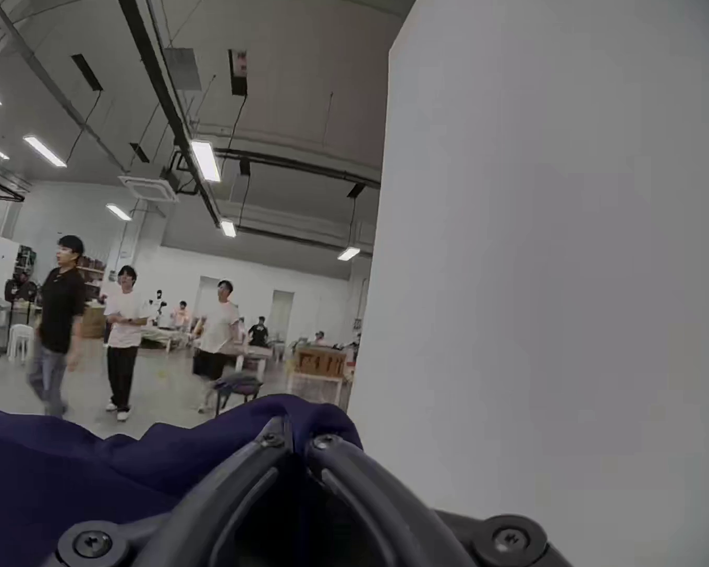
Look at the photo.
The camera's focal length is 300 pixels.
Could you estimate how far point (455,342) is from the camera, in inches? 24 inches from the camera.
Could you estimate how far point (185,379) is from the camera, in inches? 169 inches from the camera.
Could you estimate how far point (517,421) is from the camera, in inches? 16 inches from the camera.
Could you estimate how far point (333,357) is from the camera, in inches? 159 inches from the camera.
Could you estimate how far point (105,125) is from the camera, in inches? 177 inches from the camera.
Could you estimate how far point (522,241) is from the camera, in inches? 19 inches from the camera.
